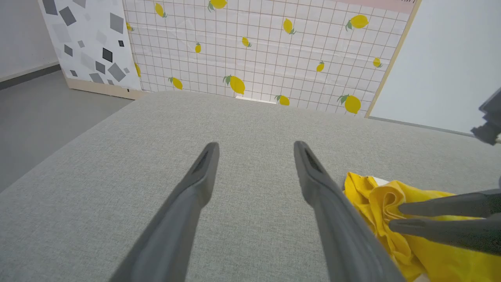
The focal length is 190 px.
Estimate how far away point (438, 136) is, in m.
0.435
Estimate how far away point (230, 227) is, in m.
0.212
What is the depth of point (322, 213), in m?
0.070
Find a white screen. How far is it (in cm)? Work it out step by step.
Pixel: (274, 51)
Endpoints: (133, 58), (391, 58)
Span in the image = 391 − 133 = 258 px
True span ≈ 126.2 cm
Distance from the camera = focal length × true span / span in the image = 190 × 126.2 / 258 = 92.9 cm
